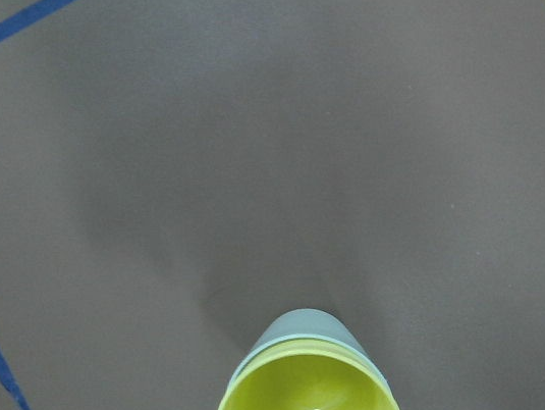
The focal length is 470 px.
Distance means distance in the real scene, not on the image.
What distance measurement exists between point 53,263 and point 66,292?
0.020 m

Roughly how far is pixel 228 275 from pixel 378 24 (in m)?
0.174

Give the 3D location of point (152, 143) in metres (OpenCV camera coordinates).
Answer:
(-0.073, -0.038, 0.290)

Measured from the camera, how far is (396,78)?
0.912 feet

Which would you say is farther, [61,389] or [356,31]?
[61,389]

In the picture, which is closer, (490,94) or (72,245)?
(490,94)

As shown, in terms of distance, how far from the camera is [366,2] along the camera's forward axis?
0.277m

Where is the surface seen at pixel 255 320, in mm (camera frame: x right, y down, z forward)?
(-11, 72, 290)

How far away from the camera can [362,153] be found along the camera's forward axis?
0.281m

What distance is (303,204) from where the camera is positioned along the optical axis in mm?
285

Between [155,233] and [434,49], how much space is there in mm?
200

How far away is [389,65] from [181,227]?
0.158m

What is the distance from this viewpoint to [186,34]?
285mm

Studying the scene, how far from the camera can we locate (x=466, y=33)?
27.4 centimetres

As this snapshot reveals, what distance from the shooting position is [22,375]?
0.302 metres

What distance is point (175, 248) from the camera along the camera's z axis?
0.291m

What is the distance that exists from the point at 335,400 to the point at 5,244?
0.739 feet

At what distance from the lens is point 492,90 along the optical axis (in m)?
0.274

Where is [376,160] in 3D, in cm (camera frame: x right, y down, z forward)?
(6.2, -2.6, 28.1)

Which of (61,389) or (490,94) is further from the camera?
(61,389)

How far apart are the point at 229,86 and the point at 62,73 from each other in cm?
10.3
